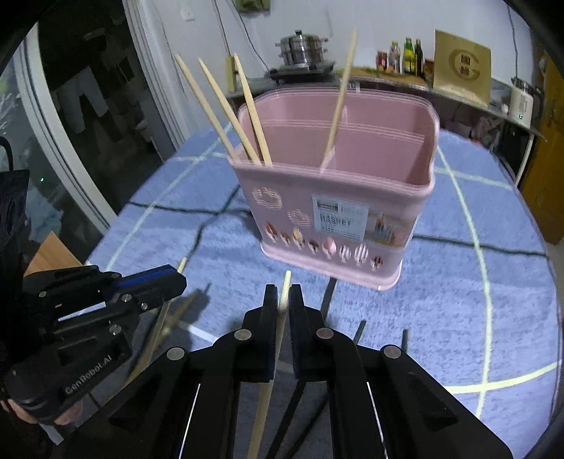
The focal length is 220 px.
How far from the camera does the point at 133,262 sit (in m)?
0.260

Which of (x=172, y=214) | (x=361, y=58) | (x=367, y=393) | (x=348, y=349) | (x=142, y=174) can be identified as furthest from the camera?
(x=142, y=174)

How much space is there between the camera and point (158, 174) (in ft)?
1.412

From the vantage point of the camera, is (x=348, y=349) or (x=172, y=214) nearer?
(x=348, y=349)

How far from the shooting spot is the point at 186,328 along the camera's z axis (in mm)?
187

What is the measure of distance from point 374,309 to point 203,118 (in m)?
1.203

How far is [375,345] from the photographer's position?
14.7cm

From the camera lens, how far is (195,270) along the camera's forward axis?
0.229 metres

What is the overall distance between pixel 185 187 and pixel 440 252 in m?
0.392

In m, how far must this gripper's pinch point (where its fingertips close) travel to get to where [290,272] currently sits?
0.078

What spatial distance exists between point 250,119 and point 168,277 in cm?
14.2

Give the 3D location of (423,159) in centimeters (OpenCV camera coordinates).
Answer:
(9.6, -5.2, 11.6)

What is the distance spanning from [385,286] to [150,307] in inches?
7.40

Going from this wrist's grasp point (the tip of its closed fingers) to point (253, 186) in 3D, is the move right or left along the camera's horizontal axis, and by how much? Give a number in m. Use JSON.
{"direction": "left", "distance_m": 0.021}

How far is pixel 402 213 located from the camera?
0.115m

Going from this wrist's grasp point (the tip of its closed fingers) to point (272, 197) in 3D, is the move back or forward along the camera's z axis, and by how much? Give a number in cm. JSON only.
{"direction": "forward", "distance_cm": 3.1}

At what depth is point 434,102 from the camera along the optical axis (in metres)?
0.849

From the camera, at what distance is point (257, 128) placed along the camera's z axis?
0.168 meters

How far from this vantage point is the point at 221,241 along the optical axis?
0.249 metres

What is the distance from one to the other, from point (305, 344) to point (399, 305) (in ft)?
0.426

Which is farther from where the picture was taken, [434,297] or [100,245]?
[100,245]

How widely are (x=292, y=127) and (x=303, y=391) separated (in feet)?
0.673

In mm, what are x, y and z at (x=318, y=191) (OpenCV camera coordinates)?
(24, -29, 133)

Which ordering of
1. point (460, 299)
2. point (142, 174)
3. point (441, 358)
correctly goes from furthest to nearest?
point (142, 174), point (460, 299), point (441, 358)

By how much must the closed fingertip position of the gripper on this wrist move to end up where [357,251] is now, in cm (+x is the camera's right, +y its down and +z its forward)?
(5.9, -2.5, 3.3)

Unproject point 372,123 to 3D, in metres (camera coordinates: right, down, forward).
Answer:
(0.080, -0.099, 0.159)

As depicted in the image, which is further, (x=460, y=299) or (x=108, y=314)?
(x=460, y=299)
